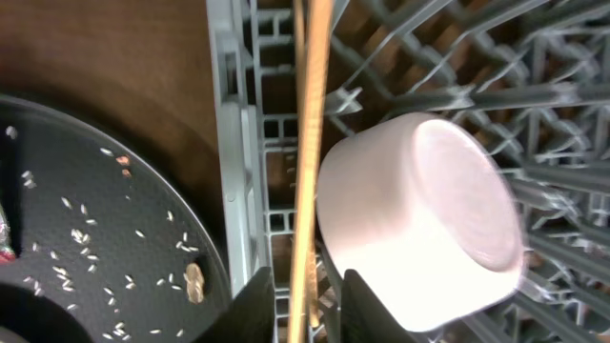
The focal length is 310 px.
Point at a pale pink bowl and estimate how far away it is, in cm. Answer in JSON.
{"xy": [417, 217], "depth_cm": 12.7}
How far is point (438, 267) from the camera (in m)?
0.129
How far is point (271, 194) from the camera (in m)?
0.232
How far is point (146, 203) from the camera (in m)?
0.229
